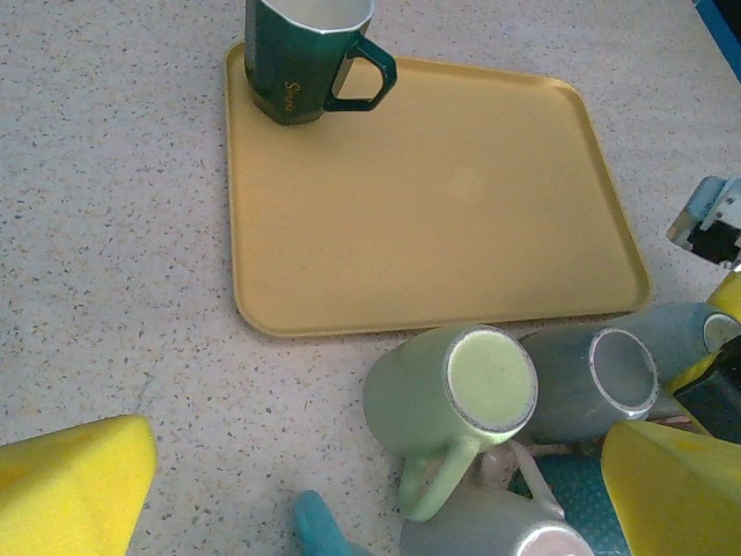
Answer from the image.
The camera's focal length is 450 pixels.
**Quick check: fingertips to the upside-down green mug seen at (463, 393), along the approach axis, how far? Roughly is fine.**
Roughly 11cm.

**Relative to the gripper, how far over to the left or right is the upside-down green mug seen at (463, 393)? Roughly is fine.**
From here, 4cm to the right.

